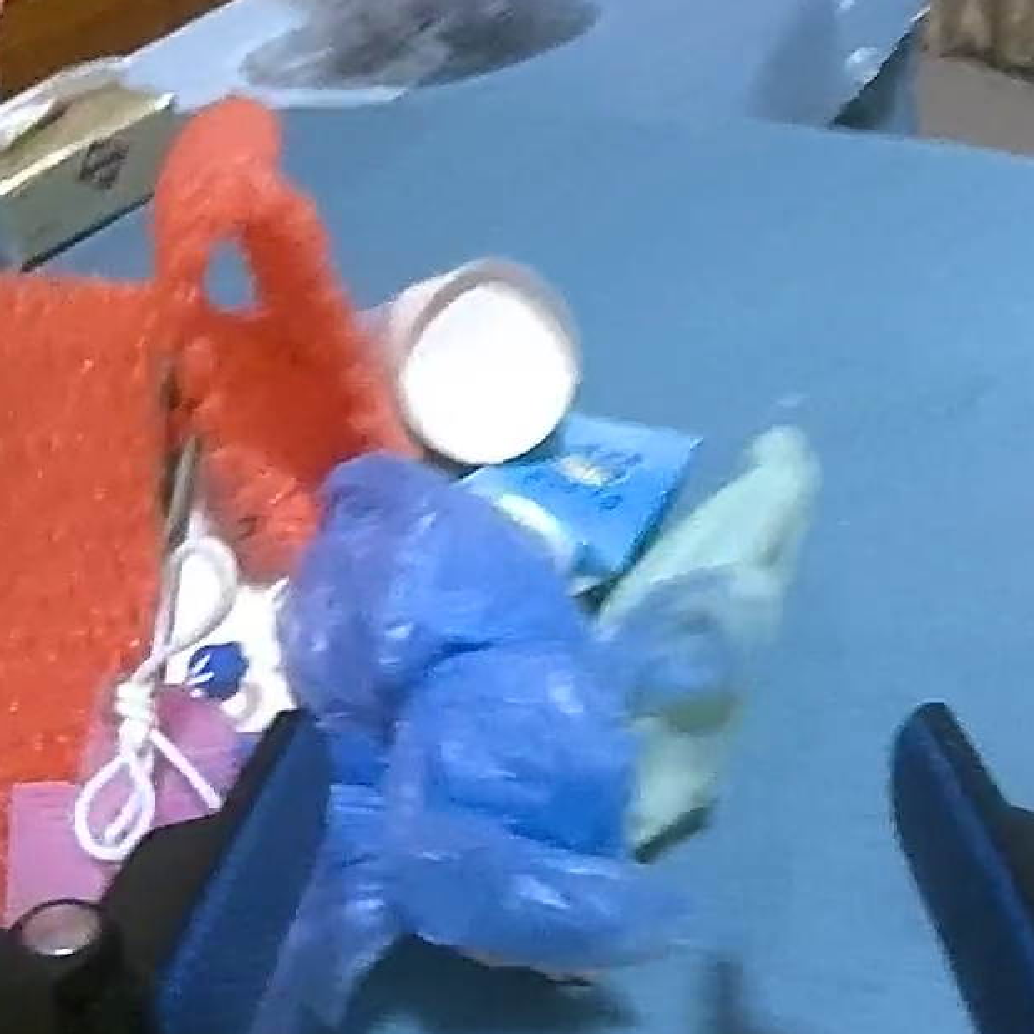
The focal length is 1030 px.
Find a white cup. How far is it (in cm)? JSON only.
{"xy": [485, 351], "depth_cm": 26.8}
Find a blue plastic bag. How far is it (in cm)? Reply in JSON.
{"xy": [465, 699], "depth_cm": 13.7}
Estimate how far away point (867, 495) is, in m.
0.295
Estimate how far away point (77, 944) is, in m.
0.067
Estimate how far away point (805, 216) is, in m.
0.417
